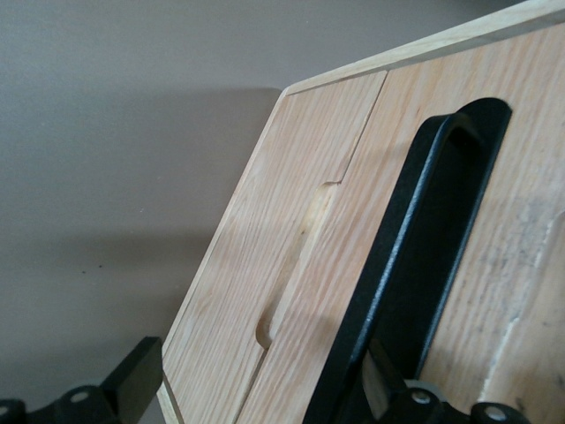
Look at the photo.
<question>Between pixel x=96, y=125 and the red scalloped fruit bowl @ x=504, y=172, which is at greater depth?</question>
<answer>No red scalloped fruit bowl in view</answer>
